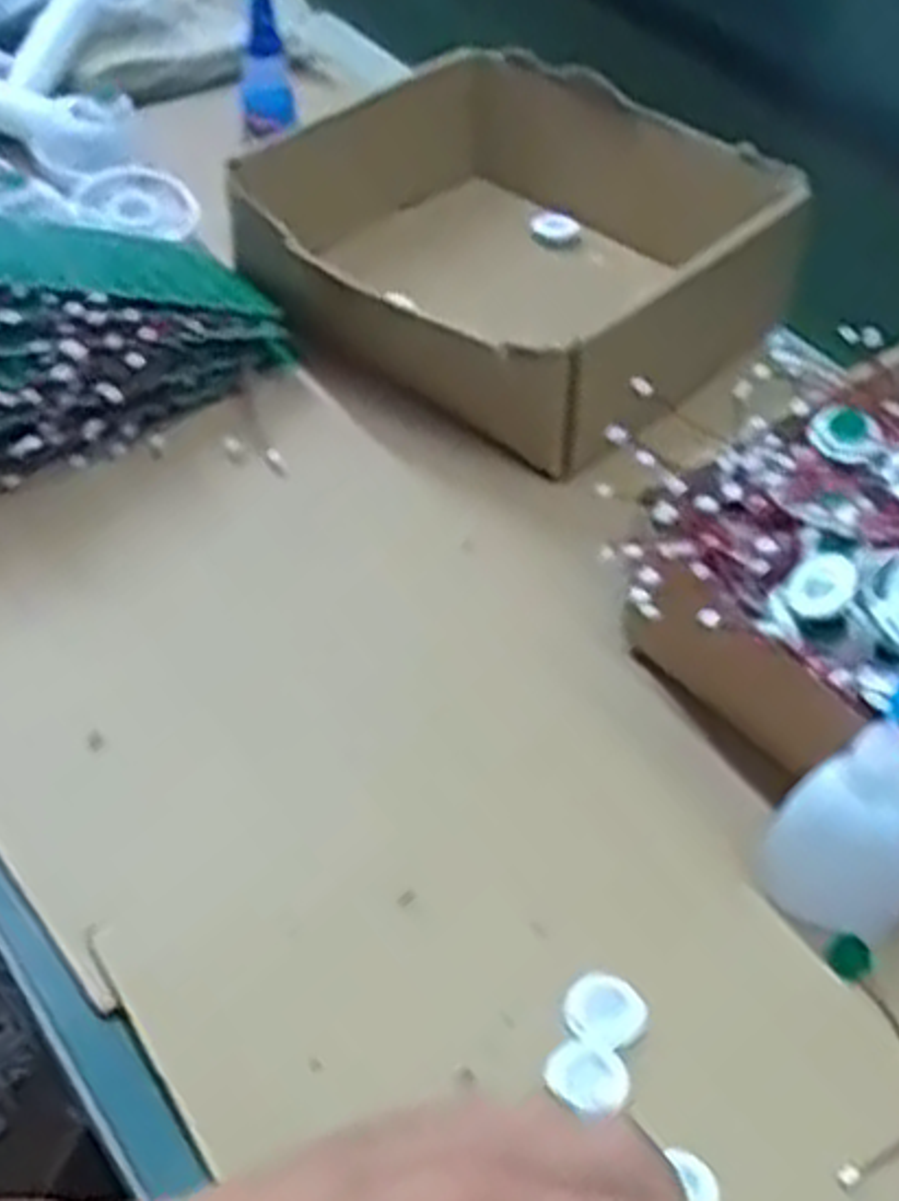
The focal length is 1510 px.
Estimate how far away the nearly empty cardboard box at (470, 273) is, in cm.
68.9
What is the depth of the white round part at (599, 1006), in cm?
45.5
